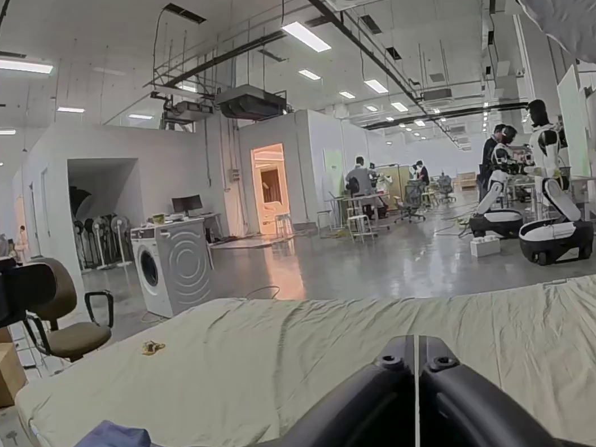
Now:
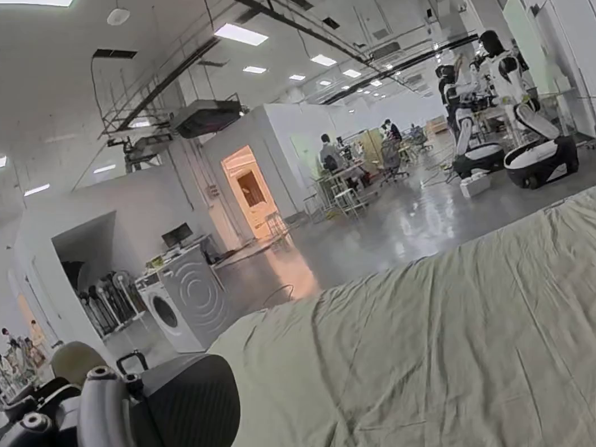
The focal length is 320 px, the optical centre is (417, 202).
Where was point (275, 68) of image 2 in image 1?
[329, 79]
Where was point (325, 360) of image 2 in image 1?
[282, 364]
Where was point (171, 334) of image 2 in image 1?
[148, 291]
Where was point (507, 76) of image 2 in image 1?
[545, 148]
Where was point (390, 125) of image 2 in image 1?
[421, 167]
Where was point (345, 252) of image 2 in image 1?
[341, 273]
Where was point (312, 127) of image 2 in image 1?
[347, 146]
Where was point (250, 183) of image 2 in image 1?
[272, 179]
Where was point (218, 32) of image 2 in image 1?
[286, 27]
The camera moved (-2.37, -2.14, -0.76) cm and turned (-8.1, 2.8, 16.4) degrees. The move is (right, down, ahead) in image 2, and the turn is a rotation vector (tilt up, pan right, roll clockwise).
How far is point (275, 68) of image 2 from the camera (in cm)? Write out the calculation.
Same point in image 1: (329, 79)
Lens distortion: too large to triangulate
Estimated depth ≈ 747.1 cm
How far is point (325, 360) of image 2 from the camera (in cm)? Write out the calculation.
Same point in image 1: (282, 364)
Lens distortion: too large to triangulate
Estimated depth ≈ 81.3 cm
